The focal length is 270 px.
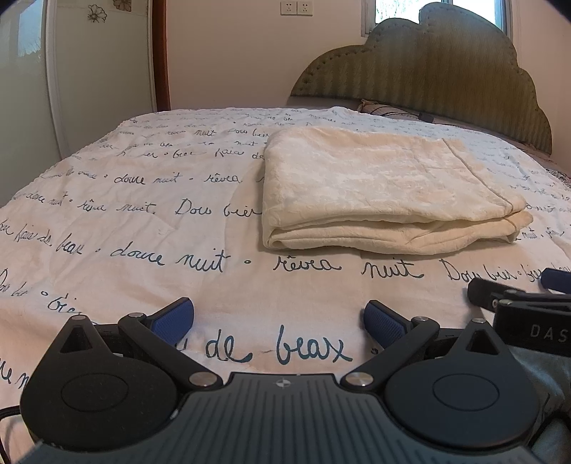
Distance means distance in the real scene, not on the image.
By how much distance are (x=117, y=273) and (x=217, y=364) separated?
103mm

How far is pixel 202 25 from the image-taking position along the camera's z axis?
111.1cm

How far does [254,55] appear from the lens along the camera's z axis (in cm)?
123.6

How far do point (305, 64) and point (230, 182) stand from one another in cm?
135.8

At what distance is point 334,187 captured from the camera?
21.3 cm

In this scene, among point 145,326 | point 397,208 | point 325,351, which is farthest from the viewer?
point 397,208

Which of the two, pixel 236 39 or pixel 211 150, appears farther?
pixel 236 39

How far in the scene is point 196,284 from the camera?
0.17m

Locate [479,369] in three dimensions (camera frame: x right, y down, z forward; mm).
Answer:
(55, 36, 54)

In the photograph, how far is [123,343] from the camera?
81 millimetres

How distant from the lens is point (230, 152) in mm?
350

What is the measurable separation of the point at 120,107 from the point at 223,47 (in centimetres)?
66.5

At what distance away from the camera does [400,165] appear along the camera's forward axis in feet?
0.91

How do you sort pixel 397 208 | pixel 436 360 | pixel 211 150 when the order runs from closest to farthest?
pixel 436 360 → pixel 397 208 → pixel 211 150

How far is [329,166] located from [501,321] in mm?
208

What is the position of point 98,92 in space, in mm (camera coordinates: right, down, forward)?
(-785, -628, 811)

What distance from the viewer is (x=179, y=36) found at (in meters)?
1.14

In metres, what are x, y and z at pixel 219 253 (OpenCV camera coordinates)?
(-0.046, 0.010, 0.189)

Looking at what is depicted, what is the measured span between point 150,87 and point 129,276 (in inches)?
60.58

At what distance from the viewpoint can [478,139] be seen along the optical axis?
630 millimetres

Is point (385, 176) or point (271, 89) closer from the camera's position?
point (385, 176)

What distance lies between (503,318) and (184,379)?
0.454 ft

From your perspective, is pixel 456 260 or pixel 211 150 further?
pixel 211 150
